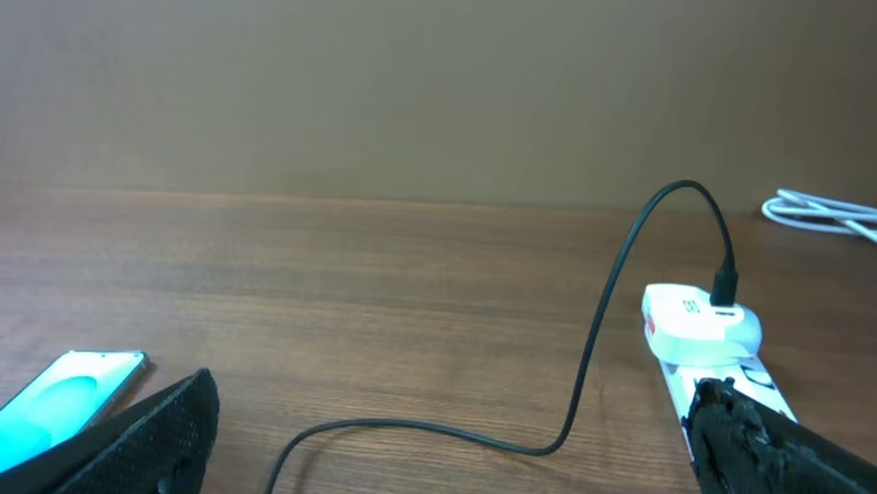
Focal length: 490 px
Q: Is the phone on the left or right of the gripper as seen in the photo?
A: left
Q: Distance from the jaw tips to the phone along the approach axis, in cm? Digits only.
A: 17.9
